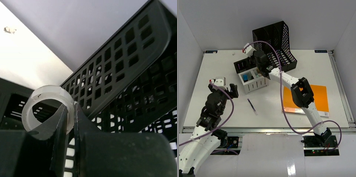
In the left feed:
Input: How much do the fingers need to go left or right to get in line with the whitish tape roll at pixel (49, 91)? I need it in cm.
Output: 1.8 centimeters to the left.
